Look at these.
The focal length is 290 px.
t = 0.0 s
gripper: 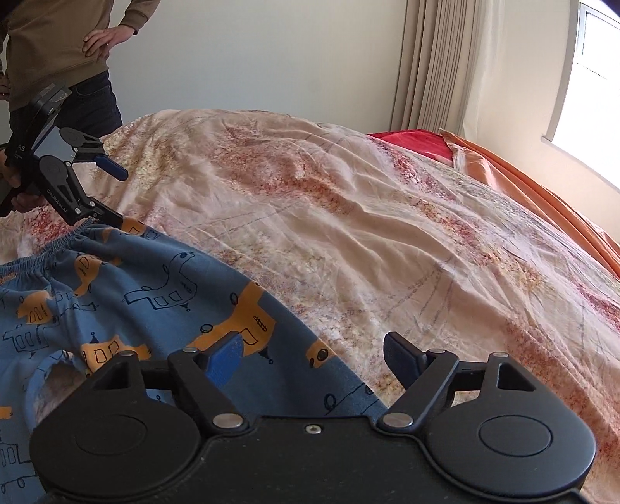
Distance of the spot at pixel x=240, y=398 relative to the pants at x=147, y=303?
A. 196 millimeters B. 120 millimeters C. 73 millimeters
B
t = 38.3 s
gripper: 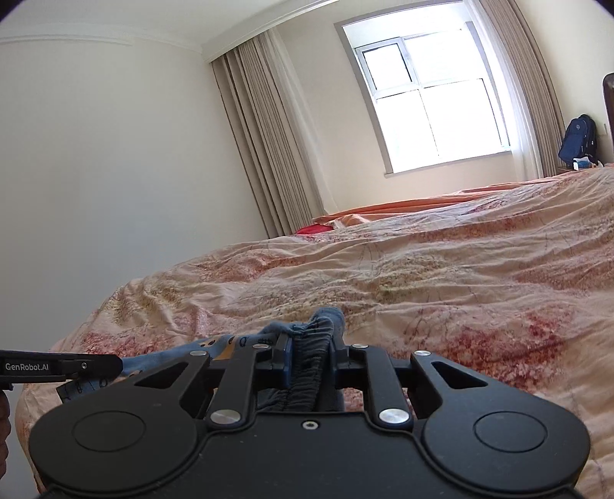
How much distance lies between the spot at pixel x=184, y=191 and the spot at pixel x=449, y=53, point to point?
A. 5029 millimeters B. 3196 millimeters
B
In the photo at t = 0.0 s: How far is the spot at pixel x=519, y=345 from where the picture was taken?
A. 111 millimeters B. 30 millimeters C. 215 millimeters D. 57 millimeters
C
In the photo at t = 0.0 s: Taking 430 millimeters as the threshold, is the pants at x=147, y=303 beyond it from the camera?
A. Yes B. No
B
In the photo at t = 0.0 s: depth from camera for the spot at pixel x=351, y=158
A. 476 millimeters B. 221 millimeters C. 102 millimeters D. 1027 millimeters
A
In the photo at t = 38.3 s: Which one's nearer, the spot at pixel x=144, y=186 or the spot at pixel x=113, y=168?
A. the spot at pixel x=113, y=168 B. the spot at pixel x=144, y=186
A
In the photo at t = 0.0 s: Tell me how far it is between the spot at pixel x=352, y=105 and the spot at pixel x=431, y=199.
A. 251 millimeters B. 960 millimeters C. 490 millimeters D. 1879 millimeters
D
